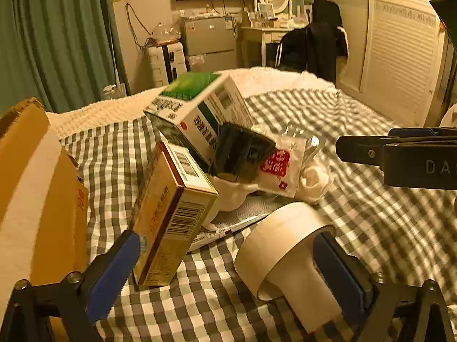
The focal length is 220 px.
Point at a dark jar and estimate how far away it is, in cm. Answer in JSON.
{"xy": [241, 153], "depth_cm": 17.8}
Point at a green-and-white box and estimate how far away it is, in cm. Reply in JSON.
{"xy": [199, 111], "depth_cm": 19.3}
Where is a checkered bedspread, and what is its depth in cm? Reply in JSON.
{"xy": [199, 317], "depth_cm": 14.1}
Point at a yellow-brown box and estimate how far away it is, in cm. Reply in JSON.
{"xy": [171, 212], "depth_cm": 12.9}
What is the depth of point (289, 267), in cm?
14.4
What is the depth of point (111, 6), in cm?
123.3
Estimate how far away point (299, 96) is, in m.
0.385
